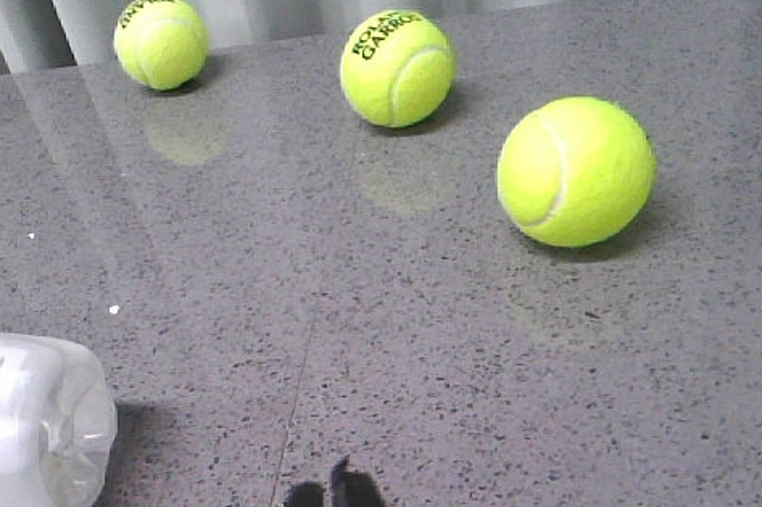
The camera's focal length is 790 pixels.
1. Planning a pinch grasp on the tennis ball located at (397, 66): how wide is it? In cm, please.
6.6 cm
